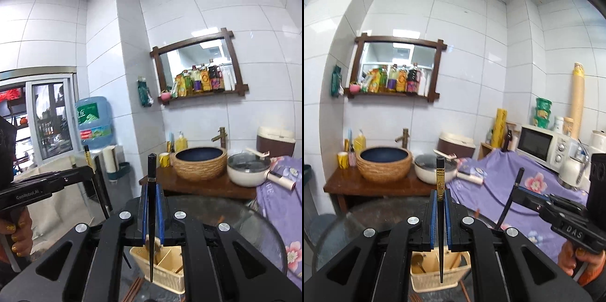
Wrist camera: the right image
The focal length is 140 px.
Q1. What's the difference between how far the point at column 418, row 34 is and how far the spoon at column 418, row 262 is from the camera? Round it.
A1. roughly 0.62 m

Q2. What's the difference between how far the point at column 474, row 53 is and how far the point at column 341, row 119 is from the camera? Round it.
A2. roughly 0.29 m

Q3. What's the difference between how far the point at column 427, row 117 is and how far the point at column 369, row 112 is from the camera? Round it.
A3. roughly 0.20 m

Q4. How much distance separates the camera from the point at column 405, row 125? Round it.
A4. roughly 1.10 m

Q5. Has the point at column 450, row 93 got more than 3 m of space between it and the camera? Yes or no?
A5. no

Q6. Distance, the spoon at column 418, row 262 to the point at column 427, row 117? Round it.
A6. roughly 1.06 m

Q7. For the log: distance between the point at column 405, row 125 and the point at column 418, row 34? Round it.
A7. roughly 0.82 m

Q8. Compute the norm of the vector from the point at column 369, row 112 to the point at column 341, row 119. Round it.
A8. roughly 0.24 m

